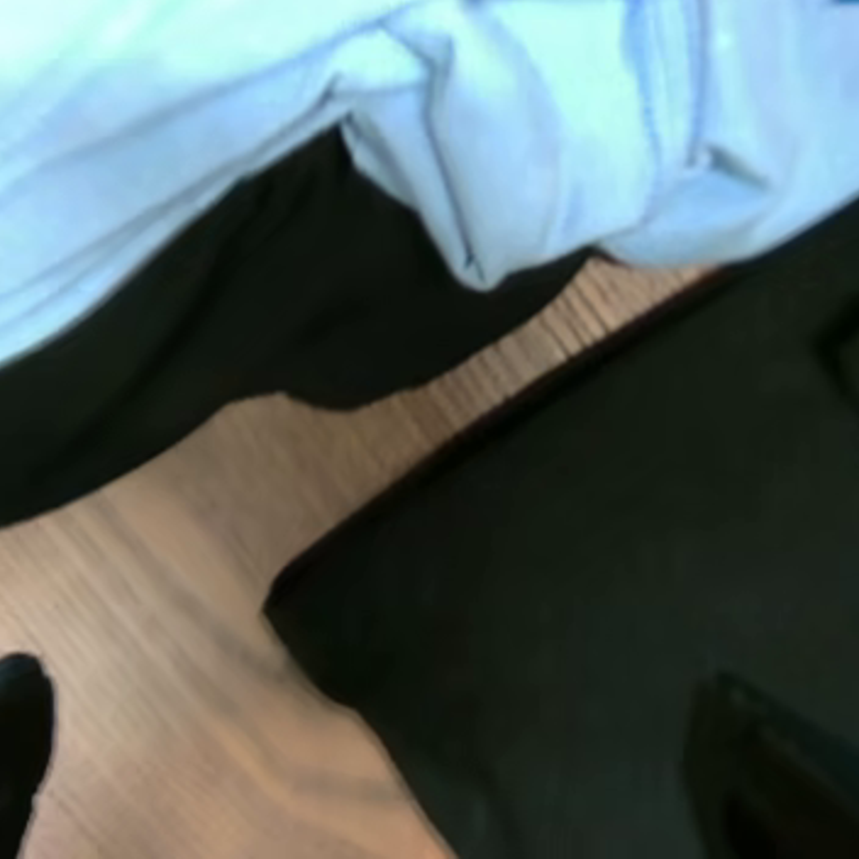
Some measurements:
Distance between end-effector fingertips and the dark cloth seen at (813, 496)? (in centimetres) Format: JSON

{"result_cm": 13.9}

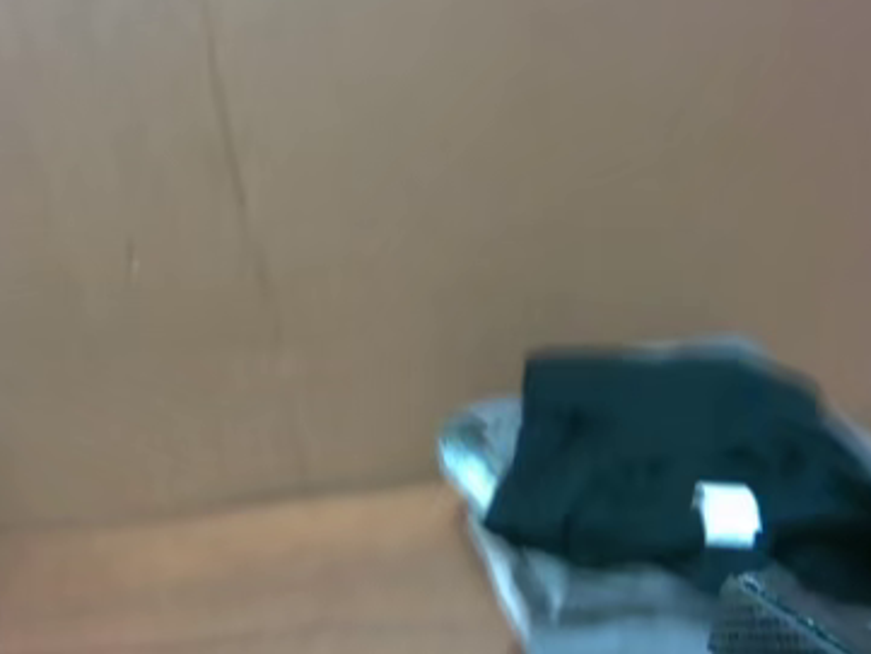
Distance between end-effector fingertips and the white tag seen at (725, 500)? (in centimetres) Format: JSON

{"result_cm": 41.3}

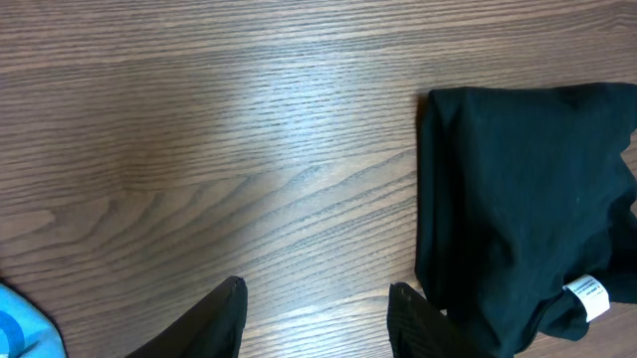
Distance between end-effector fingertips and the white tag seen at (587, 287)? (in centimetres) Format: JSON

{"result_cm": 28.9}

